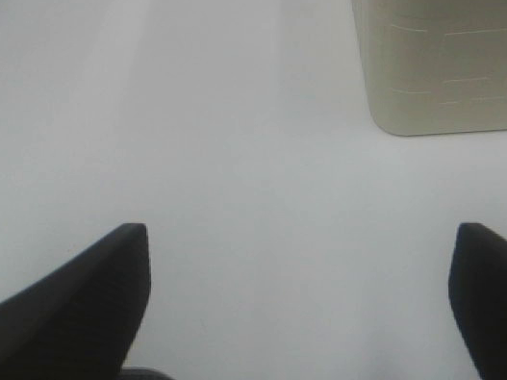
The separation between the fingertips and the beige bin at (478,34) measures 10.2 inches.
